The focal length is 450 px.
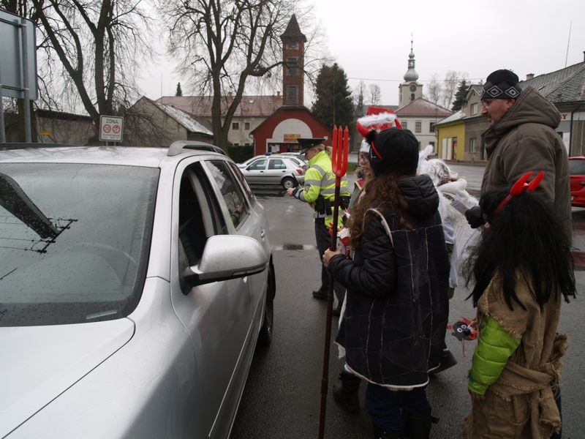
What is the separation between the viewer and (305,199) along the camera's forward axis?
4.74m

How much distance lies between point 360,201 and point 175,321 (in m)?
1.06

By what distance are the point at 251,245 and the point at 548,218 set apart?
1265 millimetres

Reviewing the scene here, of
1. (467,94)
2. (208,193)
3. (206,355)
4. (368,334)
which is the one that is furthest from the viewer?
(467,94)

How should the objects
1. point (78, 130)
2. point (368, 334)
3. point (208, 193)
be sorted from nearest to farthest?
1. point (368, 334)
2. point (208, 193)
3. point (78, 130)

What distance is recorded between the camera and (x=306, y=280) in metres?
6.23

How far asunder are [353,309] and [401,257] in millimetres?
389

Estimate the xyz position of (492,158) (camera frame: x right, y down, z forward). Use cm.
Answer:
(123, -38, 277)

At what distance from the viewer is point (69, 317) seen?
4.95 ft

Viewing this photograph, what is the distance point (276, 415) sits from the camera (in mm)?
2967

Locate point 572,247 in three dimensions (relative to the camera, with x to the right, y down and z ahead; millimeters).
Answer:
(1371, 138, 2205)

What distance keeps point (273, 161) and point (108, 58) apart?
8.05 meters

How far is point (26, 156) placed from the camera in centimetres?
237

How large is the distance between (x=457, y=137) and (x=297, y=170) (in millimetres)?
41237

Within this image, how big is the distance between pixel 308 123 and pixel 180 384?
45611 millimetres

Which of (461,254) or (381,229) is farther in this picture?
(461,254)

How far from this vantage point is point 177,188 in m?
2.13

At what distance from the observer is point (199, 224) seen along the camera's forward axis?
101 inches

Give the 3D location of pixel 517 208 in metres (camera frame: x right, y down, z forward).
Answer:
(0.96, -0.05, 1.92)

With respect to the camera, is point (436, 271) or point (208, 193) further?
point (208, 193)

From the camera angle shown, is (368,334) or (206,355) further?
(368,334)

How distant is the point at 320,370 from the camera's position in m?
3.58

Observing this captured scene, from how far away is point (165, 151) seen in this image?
2.72 meters
